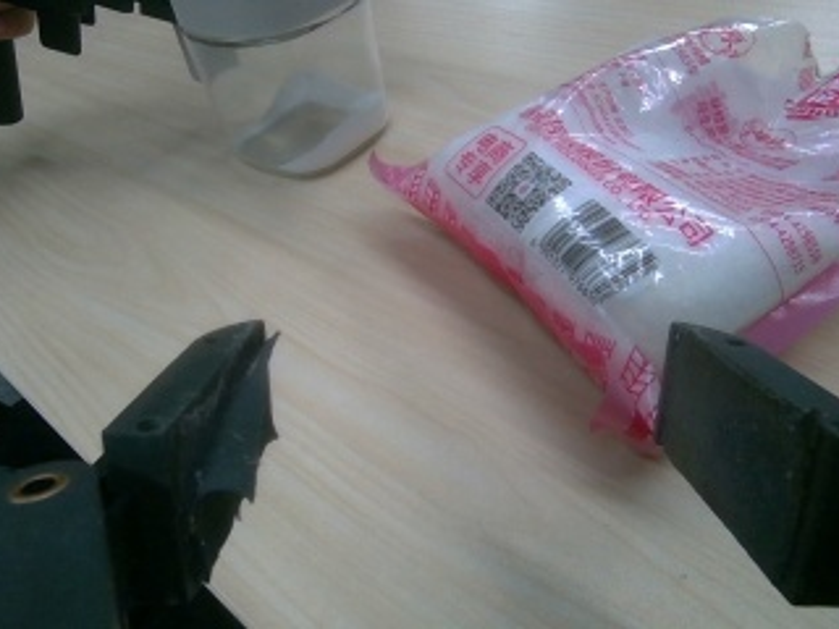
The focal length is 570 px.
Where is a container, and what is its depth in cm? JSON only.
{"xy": [281, 53], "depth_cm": 23.8}
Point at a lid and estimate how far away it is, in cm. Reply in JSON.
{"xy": [247, 30], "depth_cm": 22.7}
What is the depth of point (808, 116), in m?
0.210
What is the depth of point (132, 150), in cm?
32.5
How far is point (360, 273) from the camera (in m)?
0.227
